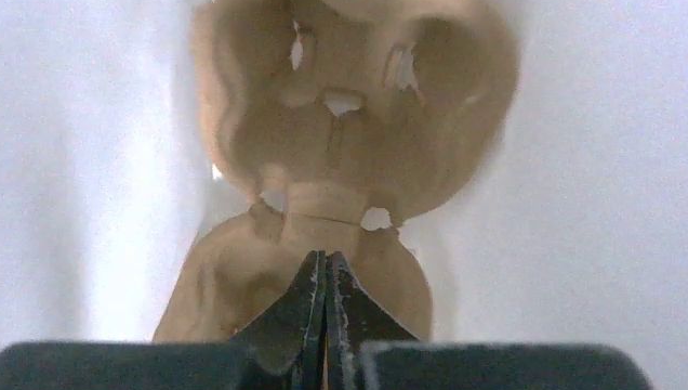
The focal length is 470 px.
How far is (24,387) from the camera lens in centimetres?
3.1

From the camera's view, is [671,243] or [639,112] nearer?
[639,112]

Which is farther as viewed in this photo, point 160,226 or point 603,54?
point 160,226

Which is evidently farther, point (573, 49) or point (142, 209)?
point (142, 209)

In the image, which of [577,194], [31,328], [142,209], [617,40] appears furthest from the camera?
[31,328]

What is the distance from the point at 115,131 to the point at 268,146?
11.0cm

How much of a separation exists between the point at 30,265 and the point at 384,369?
286 millimetres

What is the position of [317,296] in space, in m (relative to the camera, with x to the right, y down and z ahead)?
(-0.006, 0.022, 0.102)

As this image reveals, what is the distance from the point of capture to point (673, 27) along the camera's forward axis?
189 mm

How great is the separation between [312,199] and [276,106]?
1.38 inches

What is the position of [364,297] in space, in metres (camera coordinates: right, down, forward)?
(0.004, 0.022, 0.101)

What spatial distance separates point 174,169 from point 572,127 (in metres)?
0.190

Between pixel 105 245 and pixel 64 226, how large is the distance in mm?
23

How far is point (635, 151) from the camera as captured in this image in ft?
0.690

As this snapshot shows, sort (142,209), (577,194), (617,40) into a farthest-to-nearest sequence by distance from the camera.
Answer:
(142,209), (577,194), (617,40)

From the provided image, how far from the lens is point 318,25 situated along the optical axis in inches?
5.98

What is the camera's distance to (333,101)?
6.38 inches

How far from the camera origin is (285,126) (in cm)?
16.2

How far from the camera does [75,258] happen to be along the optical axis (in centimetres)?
25.4

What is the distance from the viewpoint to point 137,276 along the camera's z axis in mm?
261

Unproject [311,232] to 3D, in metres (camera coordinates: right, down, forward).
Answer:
(-0.011, 0.012, 0.153)

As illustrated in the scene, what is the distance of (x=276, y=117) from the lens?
0.529 feet

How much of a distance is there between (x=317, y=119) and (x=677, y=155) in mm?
164
